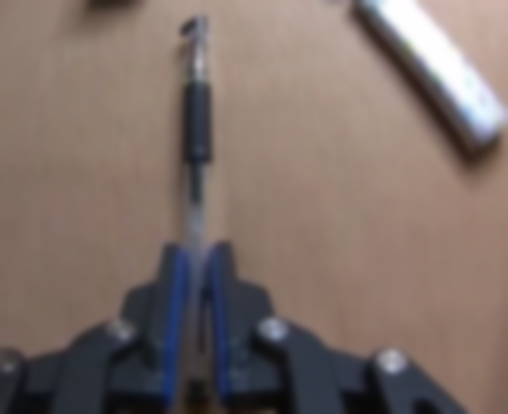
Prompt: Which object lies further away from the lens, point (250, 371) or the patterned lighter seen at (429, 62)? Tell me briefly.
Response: I'd go with the patterned lighter seen at (429, 62).

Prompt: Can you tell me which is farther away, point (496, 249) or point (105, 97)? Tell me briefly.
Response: Point (105, 97).

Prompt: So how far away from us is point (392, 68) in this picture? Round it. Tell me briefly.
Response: I'd estimate 14 centimeters.

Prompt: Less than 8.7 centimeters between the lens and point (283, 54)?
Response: nope

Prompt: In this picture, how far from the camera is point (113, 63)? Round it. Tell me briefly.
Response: 15 centimeters.

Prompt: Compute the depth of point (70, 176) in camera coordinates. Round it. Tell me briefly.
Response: Approximately 15 centimeters.

